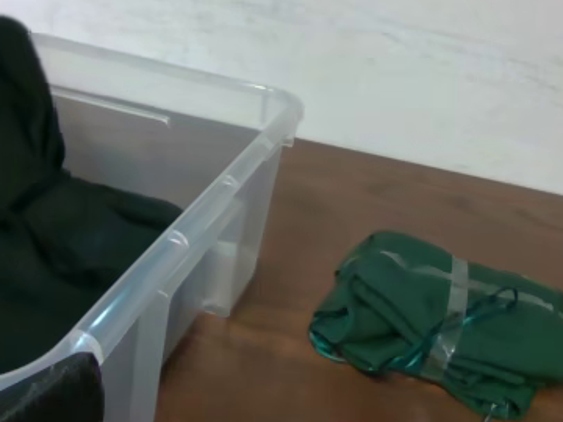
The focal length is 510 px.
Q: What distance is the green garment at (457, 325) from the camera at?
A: 30.1 cm
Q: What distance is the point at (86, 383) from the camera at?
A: 9.6 cm
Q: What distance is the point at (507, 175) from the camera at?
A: 58.7 cm
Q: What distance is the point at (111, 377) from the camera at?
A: 21.0 cm
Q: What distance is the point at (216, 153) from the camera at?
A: 37.5 cm
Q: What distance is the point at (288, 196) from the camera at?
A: 50.5 cm
